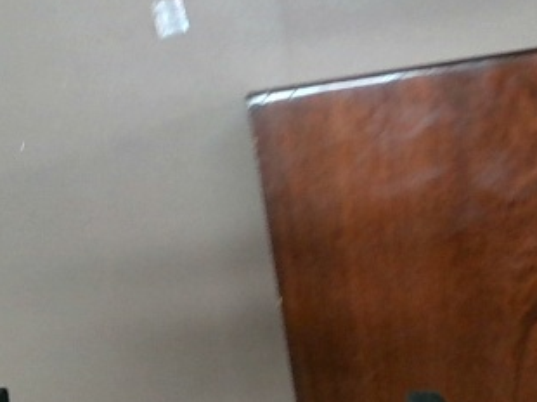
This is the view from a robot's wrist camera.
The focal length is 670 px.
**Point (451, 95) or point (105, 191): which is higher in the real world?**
point (451, 95)

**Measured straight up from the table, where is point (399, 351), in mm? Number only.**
210

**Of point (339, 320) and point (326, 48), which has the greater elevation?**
point (339, 320)

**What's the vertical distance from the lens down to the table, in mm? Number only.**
564

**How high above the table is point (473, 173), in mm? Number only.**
210

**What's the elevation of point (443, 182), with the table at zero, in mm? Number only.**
210

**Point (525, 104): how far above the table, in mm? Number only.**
211

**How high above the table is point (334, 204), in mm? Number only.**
210

